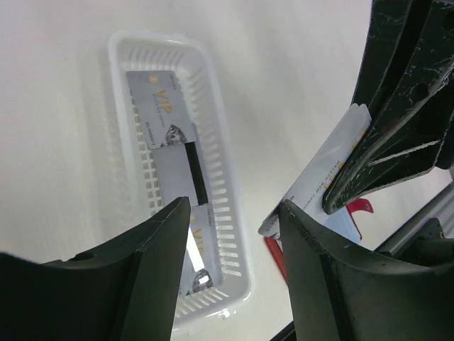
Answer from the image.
Say right or left: which way should the grey credit card located at (158, 99) move to be centred horizontally in this photo? right
What 3D move in camera directions (left/right, up/down, forward/back) takes the long white slotted tray located at (135, 50) to the position of the grey credit card located at (158, 99)? Use centimeters. 1.8 to the right; 4.3 down; 2.2 forward
